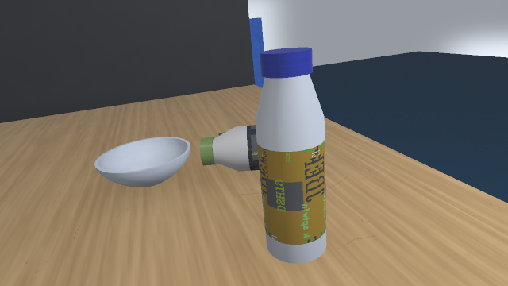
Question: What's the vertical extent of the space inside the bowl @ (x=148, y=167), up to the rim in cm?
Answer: Approximately 3cm

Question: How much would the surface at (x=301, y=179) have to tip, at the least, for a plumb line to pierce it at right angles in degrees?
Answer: Approximately 90 degrees

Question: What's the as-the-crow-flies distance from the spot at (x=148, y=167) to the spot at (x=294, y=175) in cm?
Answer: Approximately 23cm

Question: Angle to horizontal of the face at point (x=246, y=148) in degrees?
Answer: Approximately 70 degrees

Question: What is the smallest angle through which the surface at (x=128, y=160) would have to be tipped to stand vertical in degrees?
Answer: Approximately 44 degrees

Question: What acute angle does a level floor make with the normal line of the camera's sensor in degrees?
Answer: Approximately 20 degrees

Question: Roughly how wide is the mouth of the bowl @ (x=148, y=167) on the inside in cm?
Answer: Approximately 9cm

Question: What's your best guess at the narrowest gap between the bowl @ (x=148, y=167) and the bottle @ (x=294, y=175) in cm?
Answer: Approximately 12cm

